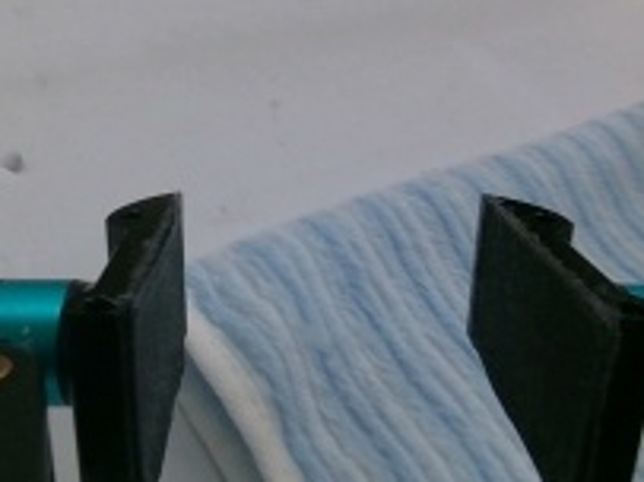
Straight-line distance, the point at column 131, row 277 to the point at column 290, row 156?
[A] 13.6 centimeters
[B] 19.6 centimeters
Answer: A
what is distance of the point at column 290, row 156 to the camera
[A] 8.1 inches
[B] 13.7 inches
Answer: A
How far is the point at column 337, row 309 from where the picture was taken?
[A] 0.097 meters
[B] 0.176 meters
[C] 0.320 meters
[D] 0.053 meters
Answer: B
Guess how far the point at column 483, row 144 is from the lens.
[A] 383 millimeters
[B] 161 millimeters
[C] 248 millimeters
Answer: C
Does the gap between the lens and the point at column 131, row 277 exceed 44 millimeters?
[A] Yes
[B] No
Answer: A
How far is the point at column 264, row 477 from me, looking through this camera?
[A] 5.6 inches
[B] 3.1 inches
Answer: A
